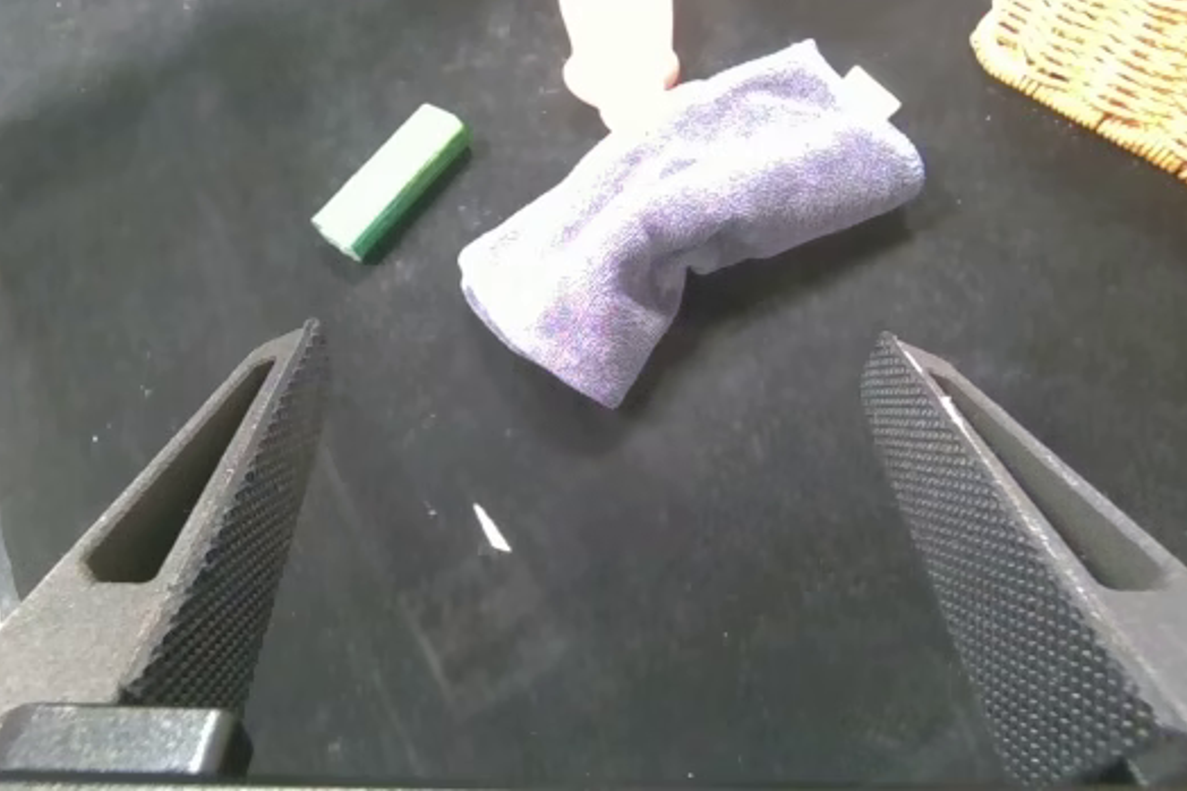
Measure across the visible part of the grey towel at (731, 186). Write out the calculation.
Real size: about 16.3 cm
Opposite edges: (509, 344), (853, 100)
Apparent size = sqrt((853 - 509)^2 + (344 - 100)^2) = 422 px
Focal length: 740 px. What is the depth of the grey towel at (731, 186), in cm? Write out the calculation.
Depth = focal length * real size / apparent size = 740 * 16.3 / 422 = 28.6 cm
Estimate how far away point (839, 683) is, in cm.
22.4
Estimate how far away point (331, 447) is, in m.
0.307
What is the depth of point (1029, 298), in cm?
25.8
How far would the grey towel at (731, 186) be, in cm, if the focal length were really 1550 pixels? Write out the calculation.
Depth = focal length * real size / apparent size = 1550 * 16.3 / 422 = 59.9 cm
